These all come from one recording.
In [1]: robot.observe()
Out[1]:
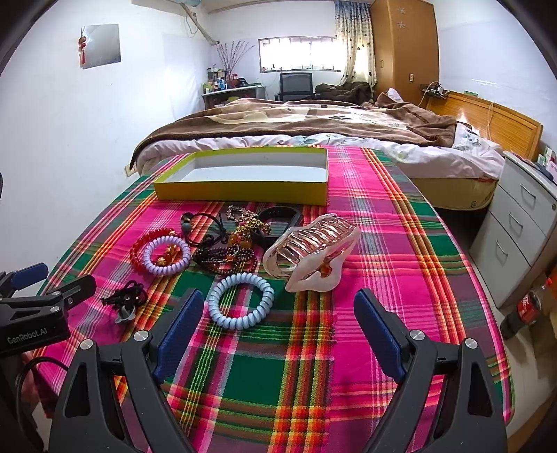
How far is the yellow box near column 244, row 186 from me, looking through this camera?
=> By my estimate, the yellow box near column 244, row 186 is 28.4 centimetres from the camera.
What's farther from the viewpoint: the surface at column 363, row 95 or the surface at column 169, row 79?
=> Of the surface at column 363, row 95 and the surface at column 169, row 79, the camera is farther from the surface at column 363, row 95.
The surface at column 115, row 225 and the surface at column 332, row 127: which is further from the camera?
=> Between the surface at column 332, row 127 and the surface at column 115, row 225, the one that lies farther from the camera is the surface at column 332, row 127.
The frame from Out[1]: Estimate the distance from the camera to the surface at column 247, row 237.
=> Relative to the camera, the surface at column 247, row 237 sits at a depth of 23.4 centimetres.
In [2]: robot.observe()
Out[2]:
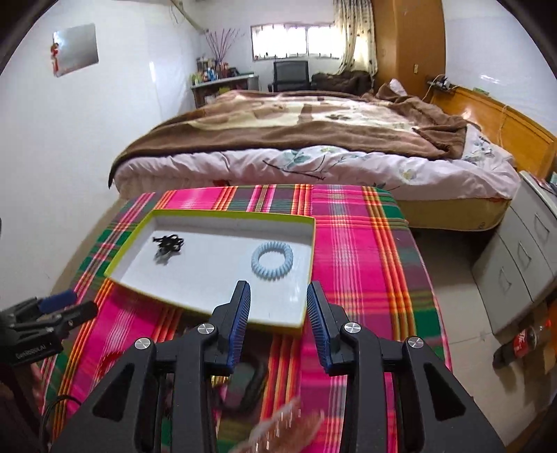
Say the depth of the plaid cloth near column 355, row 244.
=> The plaid cloth near column 355, row 244 has a depth from the camera of 28.9 centimetres.
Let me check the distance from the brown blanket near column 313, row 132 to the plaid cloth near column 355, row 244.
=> The segment joining the brown blanket near column 313, row 132 and the plaid cloth near column 355, row 244 has a length of 65.1 centimetres.
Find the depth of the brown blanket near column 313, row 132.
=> Along the camera's viewing axis, the brown blanket near column 313, row 132 is 78.5 centimetres out.
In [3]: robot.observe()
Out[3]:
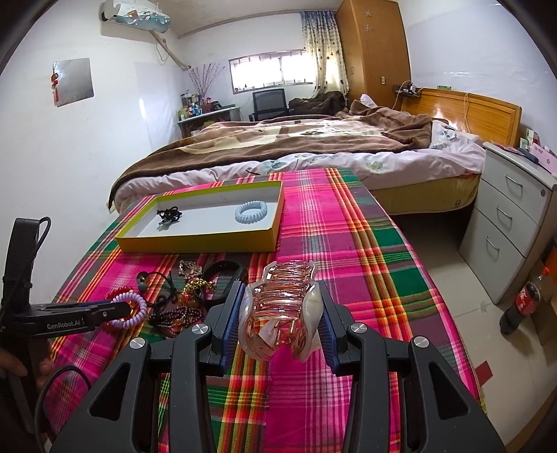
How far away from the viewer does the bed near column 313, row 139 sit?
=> In camera coordinates, the bed near column 313, row 139 has a depth of 100.3 centimetres.
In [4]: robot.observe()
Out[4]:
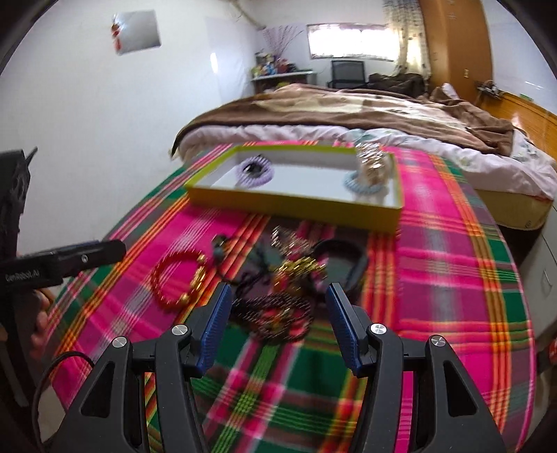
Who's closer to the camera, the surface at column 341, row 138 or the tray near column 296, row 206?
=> The surface at column 341, row 138 and the tray near column 296, row 206 differ in depth, and the closer of them is the tray near column 296, row 206.
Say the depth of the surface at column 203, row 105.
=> Relative to the camera, the surface at column 203, row 105 sits at a depth of 164.1 centimetres.
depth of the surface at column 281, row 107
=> Along the camera's viewing axis, the surface at column 281, row 107 is 92.5 centimetres out.
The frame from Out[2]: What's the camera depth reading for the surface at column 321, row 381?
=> Along the camera's viewing axis, the surface at column 321, row 381 is 16.6 centimetres out.
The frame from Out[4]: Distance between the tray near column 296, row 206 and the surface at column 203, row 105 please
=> The segment joining the tray near column 296, row 206 and the surface at column 203, row 105 has a length of 195.7 centimetres.
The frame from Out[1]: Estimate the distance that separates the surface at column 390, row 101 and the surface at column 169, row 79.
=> As the crow flies, the surface at column 390, row 101 to the surface at column 169, row 79 is 222.1 centimetres.
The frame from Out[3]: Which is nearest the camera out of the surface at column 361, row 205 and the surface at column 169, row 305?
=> Weighing the surface at column 361, row 205 against the surface at column 169, row 305 for camera distance, the nearer is the surface at column 169, row 305.
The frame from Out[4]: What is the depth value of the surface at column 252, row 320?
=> The surface at column 252, row 320 is at a depth of 15.4 centimetres.
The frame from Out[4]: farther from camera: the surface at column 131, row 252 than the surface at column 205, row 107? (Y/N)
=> N.
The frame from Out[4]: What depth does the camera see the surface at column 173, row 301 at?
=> The z-distance from the camera to the surface at column 173, row 301 is 17.4 centimetres.
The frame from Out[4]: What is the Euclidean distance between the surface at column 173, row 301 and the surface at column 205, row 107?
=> The Euclidean distance from the surface at column 173, row 301 to the surface at column 205, row 107 measures 202.3 centimetres.
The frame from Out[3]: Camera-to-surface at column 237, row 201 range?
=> From where the picture was taken, the surface at column 237, row 201 is about 39.5 centimetres away.
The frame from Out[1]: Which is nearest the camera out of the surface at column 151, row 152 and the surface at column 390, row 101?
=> Of the surface at column 390, row 101 and the surface at column 151, row 152, the one nearer the lens is the surface at column 151, row 152.
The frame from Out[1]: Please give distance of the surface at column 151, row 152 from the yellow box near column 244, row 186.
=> distance from the surface at column 151, row 152 to the yellow box near column 244, row 186 is roughly 78.4 centimetres
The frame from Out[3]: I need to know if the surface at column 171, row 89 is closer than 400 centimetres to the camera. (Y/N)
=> Y.
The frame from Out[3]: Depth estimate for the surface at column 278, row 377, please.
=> The camera's distance to the surface at column 278, row 377 comes out to 14.0 centimetres.
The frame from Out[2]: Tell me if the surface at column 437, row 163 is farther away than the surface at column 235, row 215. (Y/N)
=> Y.
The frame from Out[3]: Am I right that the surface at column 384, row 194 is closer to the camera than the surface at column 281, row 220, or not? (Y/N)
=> N.
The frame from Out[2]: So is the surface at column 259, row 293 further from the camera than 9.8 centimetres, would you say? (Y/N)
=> Y.
